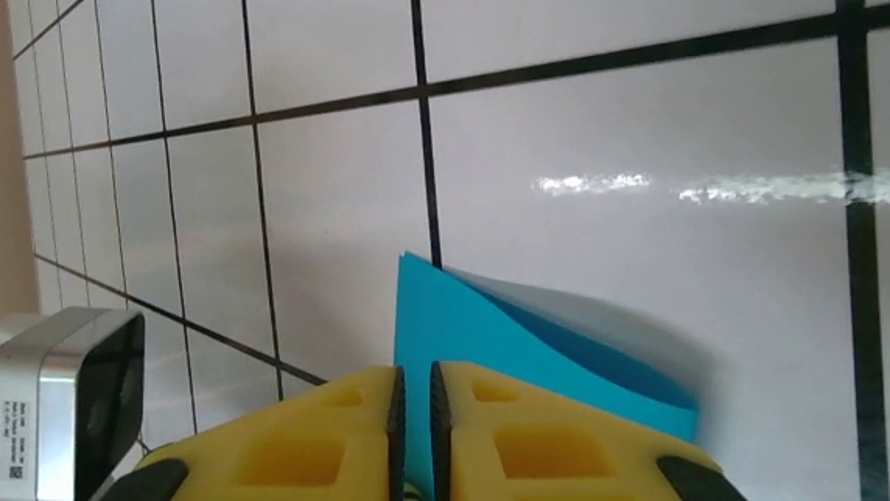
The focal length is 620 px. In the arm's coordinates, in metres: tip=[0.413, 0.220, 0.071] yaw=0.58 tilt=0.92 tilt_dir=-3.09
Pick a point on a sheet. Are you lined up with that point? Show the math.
Sheet: at (531, 357)
Spot straight below the gripper: (623, 316)
Error right in the image ~ -0.024 m
Error up in the image ~ -0.015 m
Image right, in the arm's axes = (cos(yaw), sin(yaw)) = (cos(0.58), sin(0.58)) = (0.836, 0.548)
Image up, in the arm's axes = (-sin(yaw), cos(yaw)) = (-0.548, 0.836)
Move = error right * image right + error up * image up = -0.024 * (0.836, 0.548) + (-0.015) * (-0.548, 0.836) = (-0.012, -0.026) m
Target = tip + move = (0.413, 0.220) + (-0.012, -0.026) = (0.401, 0.194) m
Length of the move = sqrt((-0.012)**2 + (-0.026)**2) = 0.029 m
Lined up (within 0.02 m)? 0.029 >= 0.02, so no
